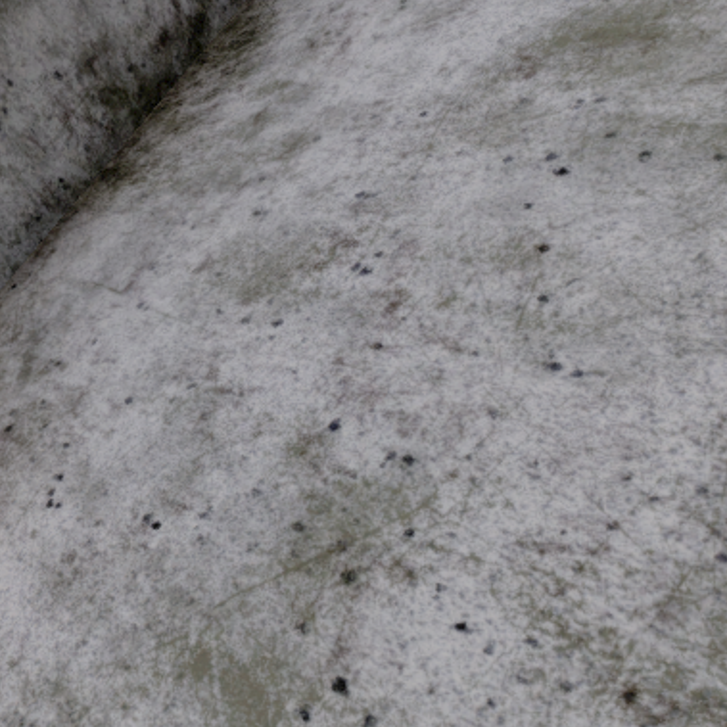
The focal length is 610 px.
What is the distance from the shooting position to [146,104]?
2.31 m

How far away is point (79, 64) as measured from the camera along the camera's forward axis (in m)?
2.07

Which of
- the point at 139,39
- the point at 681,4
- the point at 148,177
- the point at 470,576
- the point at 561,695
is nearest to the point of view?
the point at 561,695

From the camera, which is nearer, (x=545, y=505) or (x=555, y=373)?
(x=545, y=505)

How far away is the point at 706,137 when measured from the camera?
124 centimetres

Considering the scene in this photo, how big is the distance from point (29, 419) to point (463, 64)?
4.53ft

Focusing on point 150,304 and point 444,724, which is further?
point 150,304

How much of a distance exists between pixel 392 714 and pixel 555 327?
65 cm

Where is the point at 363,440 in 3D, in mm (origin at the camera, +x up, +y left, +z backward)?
(-135, 5, -1036)

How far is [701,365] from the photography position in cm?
94

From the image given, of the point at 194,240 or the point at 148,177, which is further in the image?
the point at 148,177

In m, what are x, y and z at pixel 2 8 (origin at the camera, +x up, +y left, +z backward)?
(1.04, 1.07, -1.84)

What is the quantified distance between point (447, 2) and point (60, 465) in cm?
165

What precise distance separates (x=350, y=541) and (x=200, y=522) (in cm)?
29

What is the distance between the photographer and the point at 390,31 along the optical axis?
1975 millimetres

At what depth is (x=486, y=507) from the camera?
35.1 inches

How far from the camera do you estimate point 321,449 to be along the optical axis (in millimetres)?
1051

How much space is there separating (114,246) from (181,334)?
1.88ft

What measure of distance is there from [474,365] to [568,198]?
0.40 m

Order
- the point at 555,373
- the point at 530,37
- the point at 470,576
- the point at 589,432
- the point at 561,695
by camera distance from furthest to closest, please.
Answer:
the point at 530,37
the point at 555,373
the point at 589,432
the point at 470,576
the point at 561,695

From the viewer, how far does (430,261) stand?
1.27 meters

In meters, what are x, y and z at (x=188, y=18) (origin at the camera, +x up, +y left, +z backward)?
(1.26, 0.67, -2.43)

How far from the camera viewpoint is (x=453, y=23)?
1.85m
